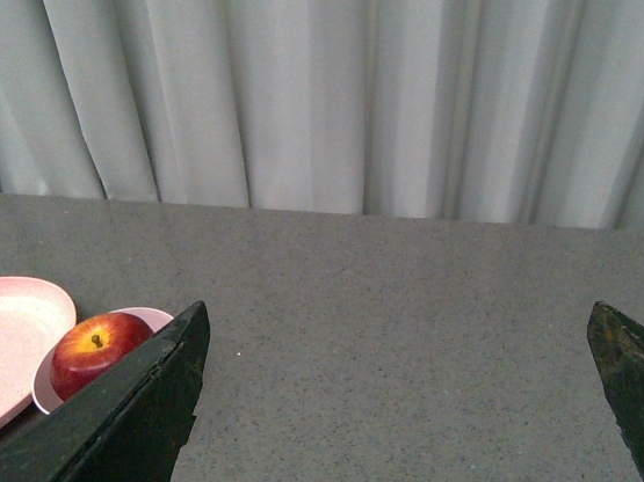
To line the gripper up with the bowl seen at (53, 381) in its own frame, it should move 23.8 cm left and 22.1 cm down.
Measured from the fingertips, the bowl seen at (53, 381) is 36.3 cm away.
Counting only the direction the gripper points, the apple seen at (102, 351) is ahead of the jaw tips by 17.5 cm.
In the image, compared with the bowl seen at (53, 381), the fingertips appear higher.
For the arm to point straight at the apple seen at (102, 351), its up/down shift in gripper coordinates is 20.2 cm down.
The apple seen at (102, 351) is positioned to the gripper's left.
